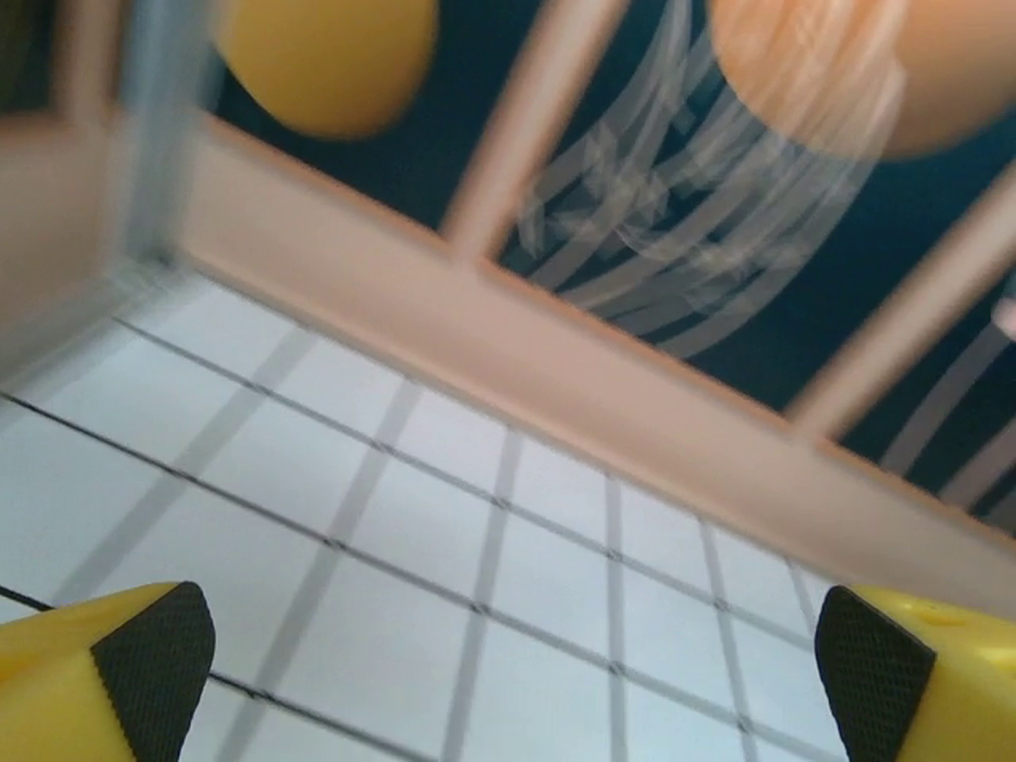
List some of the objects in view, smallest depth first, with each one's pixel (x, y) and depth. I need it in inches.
yellow balloon: [794, 64], 17.3 in
yellow balloon: [323, 69], 18.7 in

